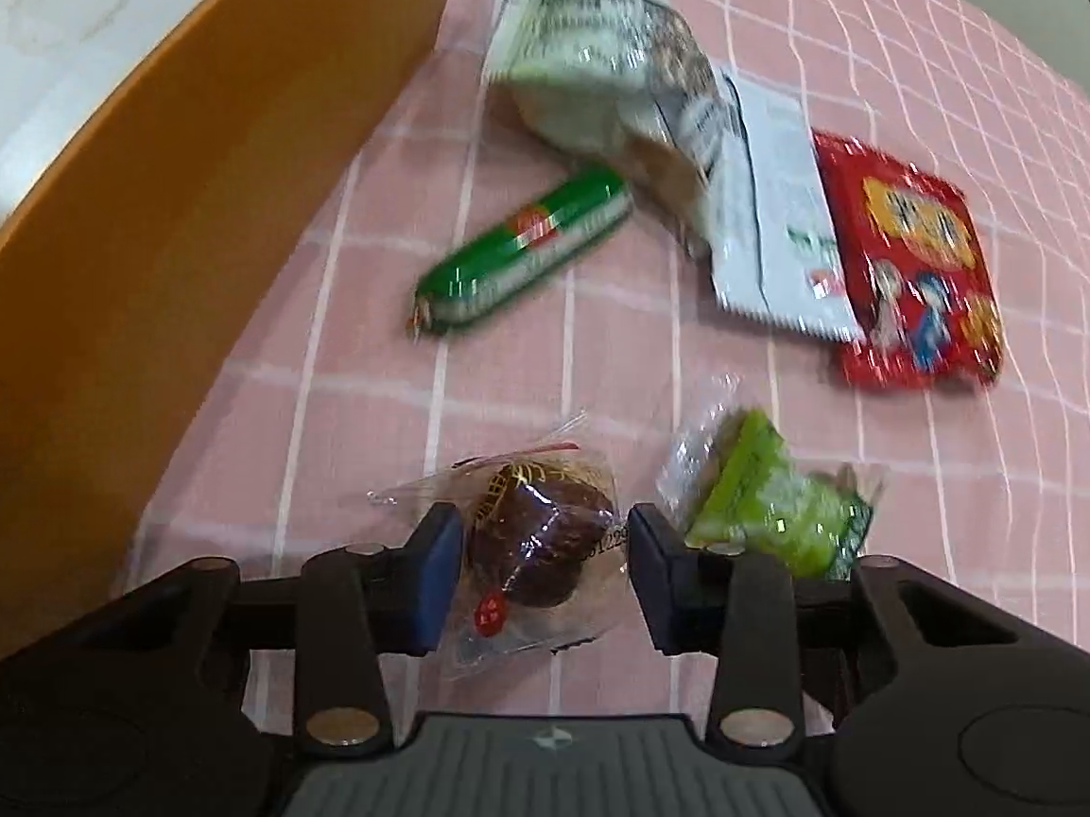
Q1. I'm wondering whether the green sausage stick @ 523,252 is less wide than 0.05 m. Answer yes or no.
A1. Yes

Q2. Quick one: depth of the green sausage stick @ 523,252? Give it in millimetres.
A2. Approximately 200 mm

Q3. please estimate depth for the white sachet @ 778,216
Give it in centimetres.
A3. Approximately 25.2 cm

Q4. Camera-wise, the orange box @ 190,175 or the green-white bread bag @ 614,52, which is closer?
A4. The orange box

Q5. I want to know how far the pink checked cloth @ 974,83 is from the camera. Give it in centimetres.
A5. Approximately 38.7 cm

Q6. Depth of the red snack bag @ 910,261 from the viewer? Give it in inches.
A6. Approximately 10.0 in

